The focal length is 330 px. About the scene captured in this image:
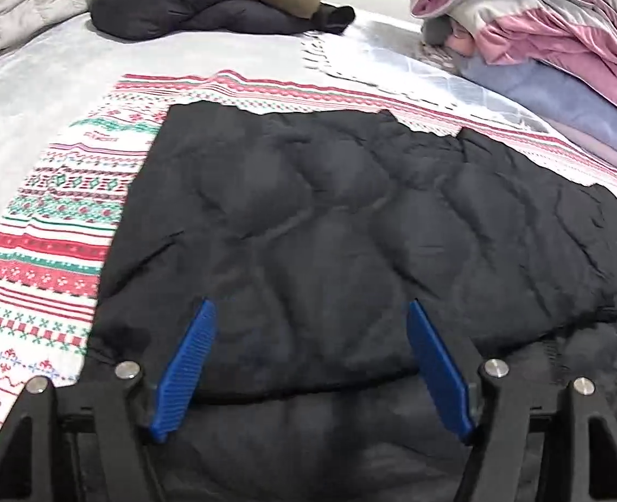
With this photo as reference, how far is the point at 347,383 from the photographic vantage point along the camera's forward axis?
0.145m

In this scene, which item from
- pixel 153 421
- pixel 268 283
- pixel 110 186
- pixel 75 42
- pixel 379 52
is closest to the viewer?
pixel 153 421

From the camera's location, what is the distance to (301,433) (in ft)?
0.417

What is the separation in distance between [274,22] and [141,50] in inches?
10.97

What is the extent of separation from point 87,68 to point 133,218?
1.272 ft

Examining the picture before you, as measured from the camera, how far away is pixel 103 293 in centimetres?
15.0

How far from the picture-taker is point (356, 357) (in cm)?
15.1

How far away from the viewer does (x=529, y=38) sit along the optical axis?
0.430 meters

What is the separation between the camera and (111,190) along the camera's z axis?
228mm

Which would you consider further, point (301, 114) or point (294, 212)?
point (301, 114)

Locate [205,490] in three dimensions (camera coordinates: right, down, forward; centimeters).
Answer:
(-4.3, 10.1, 10.9)

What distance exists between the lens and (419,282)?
0.587 feet

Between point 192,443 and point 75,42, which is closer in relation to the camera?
point 192,443

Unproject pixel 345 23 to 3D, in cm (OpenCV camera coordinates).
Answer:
(8.5, -51.7, 63.5)

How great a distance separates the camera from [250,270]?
0.565 ft

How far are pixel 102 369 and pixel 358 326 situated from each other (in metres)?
0.130

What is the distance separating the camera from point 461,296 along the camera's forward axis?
0.179 m

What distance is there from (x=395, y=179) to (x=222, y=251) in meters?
0.136

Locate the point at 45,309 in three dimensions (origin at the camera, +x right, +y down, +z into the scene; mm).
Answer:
(-161, 39, 156)

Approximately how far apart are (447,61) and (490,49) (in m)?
0.143

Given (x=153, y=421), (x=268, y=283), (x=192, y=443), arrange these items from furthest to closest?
(x=268, y=283), (x=192, y=443), (x=153, y=421)

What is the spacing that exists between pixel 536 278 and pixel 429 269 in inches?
3.54

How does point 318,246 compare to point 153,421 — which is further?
point 318,246
